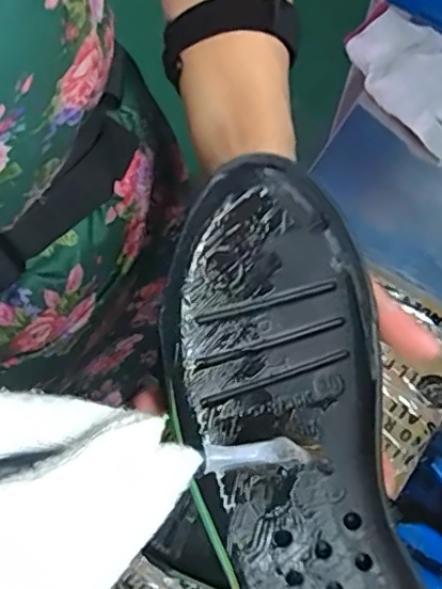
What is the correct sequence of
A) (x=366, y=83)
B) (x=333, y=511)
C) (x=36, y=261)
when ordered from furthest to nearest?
(x=366, y=83), (x=36, y=261), (x=333, y=511)

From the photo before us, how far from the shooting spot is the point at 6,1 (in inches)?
8.44

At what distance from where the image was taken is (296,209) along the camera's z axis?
0.979 ft

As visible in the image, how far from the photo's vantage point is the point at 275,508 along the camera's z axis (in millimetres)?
280

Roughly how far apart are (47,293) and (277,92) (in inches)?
6.97

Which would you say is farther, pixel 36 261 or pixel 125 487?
pixel 36 261

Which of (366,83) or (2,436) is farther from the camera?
(366,83)

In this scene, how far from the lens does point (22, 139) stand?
0.874 feet

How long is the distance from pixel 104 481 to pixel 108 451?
1.3 centimetres

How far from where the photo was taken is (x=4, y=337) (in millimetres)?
381

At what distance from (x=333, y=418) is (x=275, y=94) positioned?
0.19 m

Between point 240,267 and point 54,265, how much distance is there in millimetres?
138

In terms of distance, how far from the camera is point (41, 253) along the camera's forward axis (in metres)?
0.38

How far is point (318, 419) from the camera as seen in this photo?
28.7 centimetres

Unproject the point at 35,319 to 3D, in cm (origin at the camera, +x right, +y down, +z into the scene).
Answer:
(-11.4, 1.7, 38.6)

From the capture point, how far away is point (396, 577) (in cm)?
26.1

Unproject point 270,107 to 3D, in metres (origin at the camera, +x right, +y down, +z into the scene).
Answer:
(0.027, -0.102, 0.369)

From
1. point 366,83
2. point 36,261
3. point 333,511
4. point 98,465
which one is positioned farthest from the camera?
point 366,83

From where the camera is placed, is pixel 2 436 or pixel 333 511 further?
pixel 333 511

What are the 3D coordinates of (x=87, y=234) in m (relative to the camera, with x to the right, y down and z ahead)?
(-0.084, -0.036, 0.400)

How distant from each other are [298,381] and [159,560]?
328 millimetres

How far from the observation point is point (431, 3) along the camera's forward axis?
748mm

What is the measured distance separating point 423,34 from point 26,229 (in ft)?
1.70
